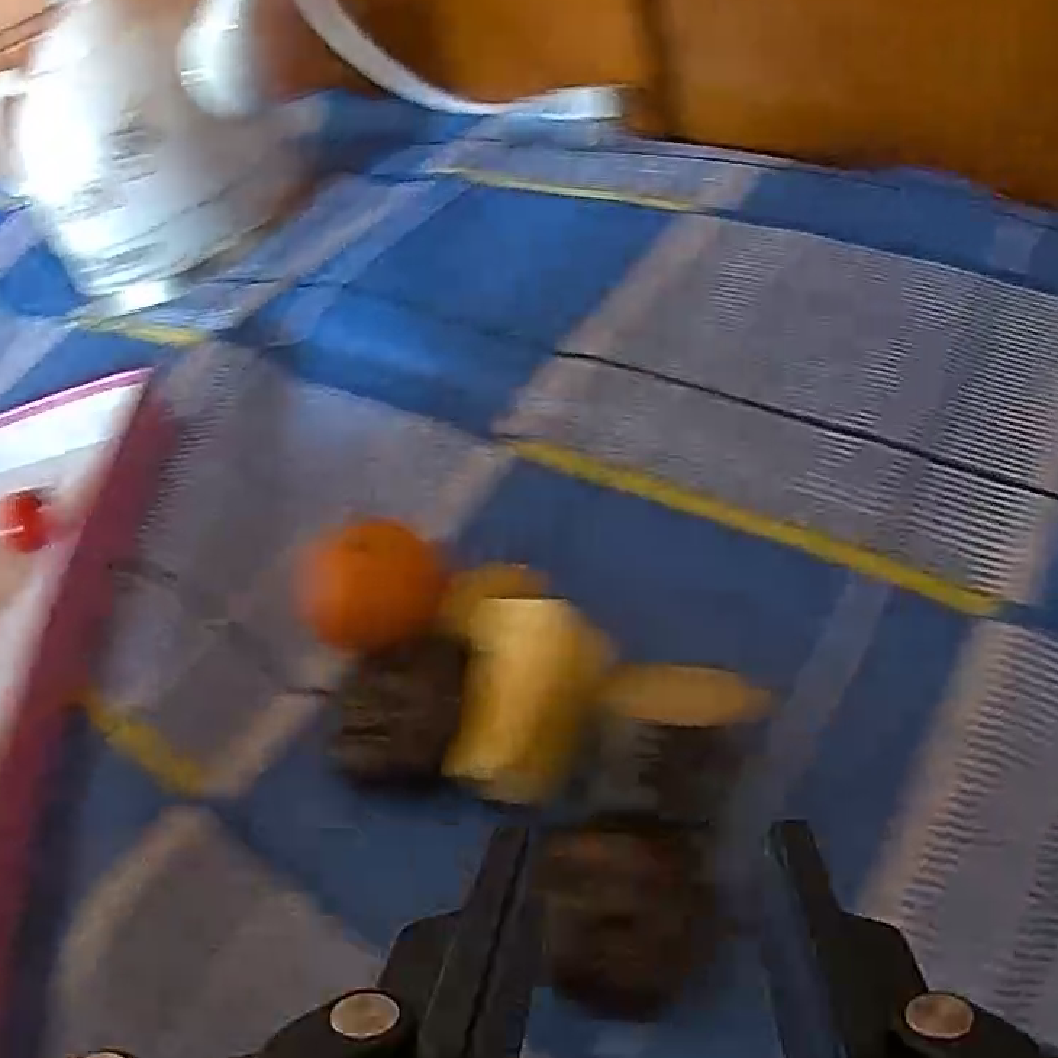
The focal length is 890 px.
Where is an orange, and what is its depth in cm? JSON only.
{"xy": [374, 580], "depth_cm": 23.6}
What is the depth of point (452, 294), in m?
0.350
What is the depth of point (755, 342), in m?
0.312
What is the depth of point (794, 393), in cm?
29.4
